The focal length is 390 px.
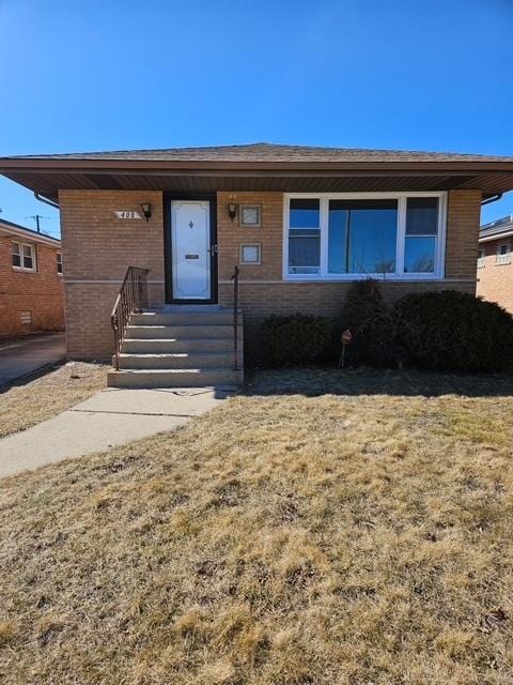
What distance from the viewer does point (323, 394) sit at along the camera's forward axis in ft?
16.6

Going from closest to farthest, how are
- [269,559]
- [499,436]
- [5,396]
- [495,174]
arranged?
[269,559], [499,436], [5,396], [495,174]

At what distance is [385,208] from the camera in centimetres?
786

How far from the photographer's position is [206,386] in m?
5.62

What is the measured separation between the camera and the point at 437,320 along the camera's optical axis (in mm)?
6250

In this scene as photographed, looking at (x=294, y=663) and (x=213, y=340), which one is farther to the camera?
(x=213, y=340)

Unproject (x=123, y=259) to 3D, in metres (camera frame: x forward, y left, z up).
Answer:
(7.70, 2.62, 1.63)

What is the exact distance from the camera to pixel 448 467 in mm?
2975

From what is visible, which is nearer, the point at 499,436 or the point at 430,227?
the point at 499,436

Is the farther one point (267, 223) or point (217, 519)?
point (267, 223)

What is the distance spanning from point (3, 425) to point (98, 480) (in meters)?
2.00

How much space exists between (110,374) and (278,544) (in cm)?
425

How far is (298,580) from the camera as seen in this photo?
6.15ft

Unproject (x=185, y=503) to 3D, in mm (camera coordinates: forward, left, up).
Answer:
(2531, 460, -1042)

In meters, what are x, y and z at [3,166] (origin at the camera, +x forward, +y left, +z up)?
(6.23, 4.03, 2.80)

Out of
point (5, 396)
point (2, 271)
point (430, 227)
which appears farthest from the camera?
point (2, 271)

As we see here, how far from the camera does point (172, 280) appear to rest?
8.01 metres

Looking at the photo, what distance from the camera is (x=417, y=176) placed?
6.55m

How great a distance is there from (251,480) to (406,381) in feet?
12.0

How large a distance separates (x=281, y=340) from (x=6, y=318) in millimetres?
11485

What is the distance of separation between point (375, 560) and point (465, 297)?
567cm

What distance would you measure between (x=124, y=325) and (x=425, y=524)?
556 cm

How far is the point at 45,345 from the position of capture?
11.0m
